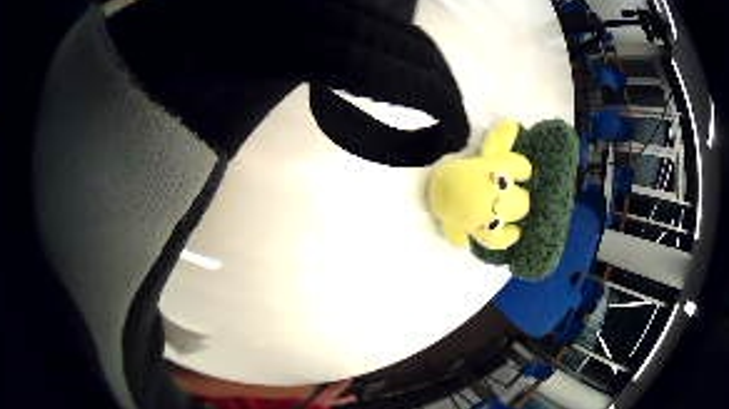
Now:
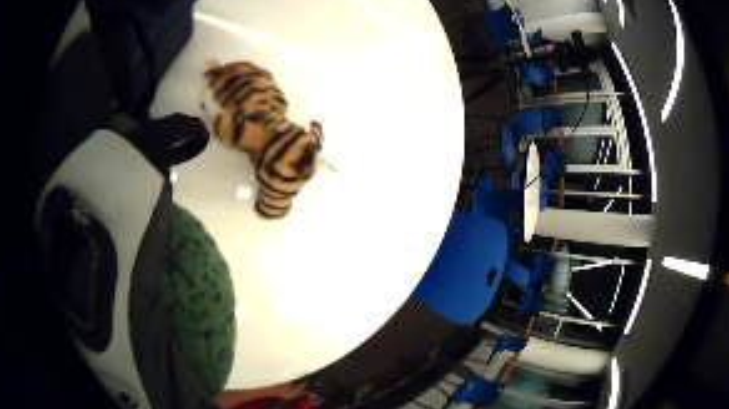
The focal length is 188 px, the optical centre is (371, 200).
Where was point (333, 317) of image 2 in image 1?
[420, 281]
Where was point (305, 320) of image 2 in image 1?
[374, 273]
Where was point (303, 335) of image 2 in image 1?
[359, 305]
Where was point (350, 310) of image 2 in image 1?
[448, 274]
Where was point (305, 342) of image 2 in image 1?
[358, 321]
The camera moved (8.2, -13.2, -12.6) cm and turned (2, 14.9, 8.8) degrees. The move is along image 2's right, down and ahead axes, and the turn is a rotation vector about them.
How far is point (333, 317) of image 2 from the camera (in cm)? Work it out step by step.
In image 1: (420, 281)
Lens distortion: too large to triangulate
Depth by eye ≈ 29.8 cm
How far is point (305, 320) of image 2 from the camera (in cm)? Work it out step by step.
In image 1: (374, 273)
Lens distortion: too large to triangulate
Depth by eye ≈ 26.6 cm
